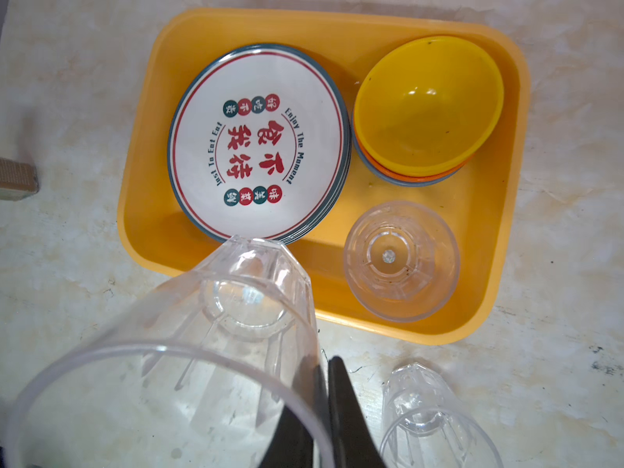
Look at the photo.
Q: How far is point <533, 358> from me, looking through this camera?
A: Close to 0.253 m.
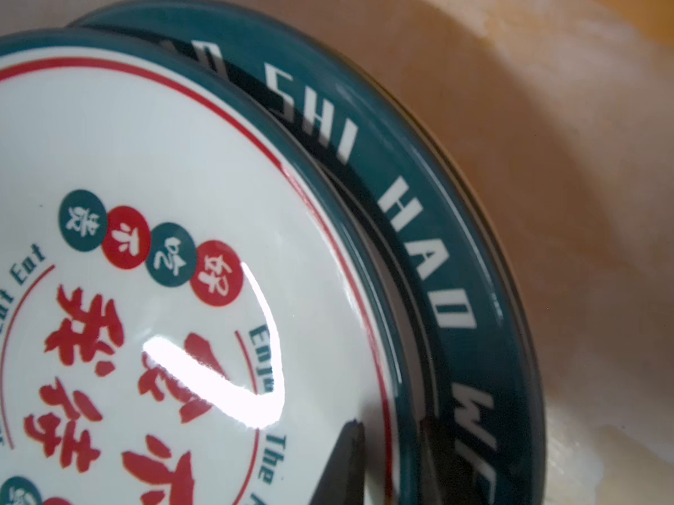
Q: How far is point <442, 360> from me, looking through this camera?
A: Close to 0.077 m.
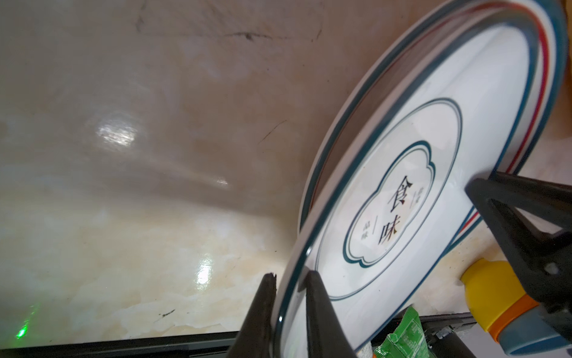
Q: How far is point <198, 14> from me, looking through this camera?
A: Close to 0.069 m.
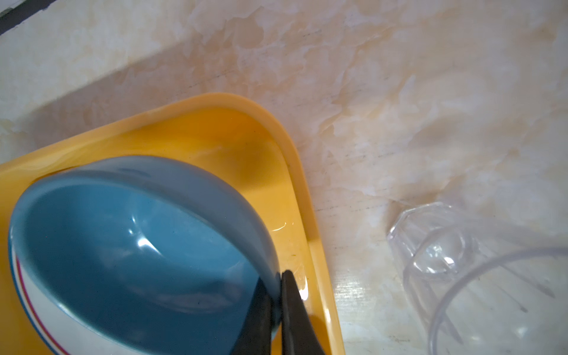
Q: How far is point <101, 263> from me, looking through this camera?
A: Close to 0.114 m.
